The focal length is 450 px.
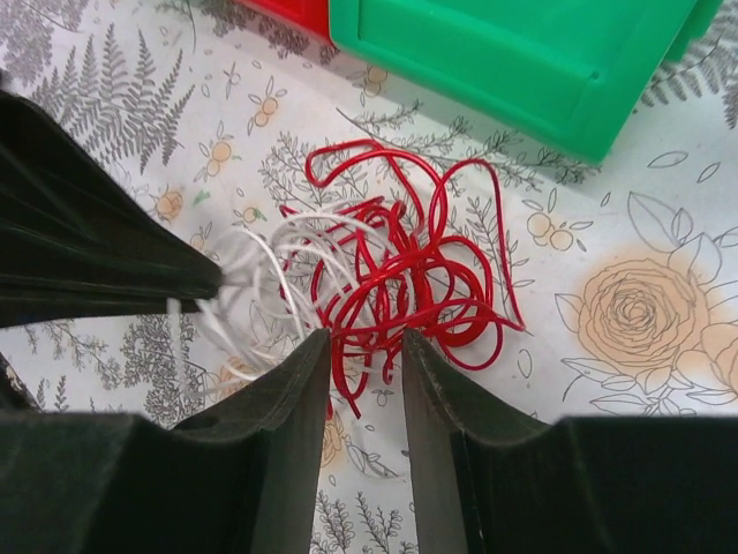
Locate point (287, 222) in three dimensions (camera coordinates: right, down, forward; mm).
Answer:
(-39, -29, 217)

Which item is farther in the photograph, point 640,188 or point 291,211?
point 291,211

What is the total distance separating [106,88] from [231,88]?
0.104 meters

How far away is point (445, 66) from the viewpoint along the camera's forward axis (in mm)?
162

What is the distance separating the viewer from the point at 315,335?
0.135 meters

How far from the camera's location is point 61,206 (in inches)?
4.59

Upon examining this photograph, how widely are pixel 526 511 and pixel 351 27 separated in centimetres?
18.3

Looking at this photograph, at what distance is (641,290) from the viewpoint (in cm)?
16.2

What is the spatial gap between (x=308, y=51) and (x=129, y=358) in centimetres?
19.4

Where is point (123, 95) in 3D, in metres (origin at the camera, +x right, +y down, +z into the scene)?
(-0.155, -0.118, 0.283)

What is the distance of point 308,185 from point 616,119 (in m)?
0.136

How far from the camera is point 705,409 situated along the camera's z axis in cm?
15.1

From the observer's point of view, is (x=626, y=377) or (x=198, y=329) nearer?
(x=626, y=377)

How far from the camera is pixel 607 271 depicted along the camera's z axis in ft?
0.547

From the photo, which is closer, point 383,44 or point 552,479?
point 552,479

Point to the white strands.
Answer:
[277, 248]

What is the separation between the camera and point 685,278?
0.157 metres

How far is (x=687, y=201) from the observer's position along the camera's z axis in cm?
15.9
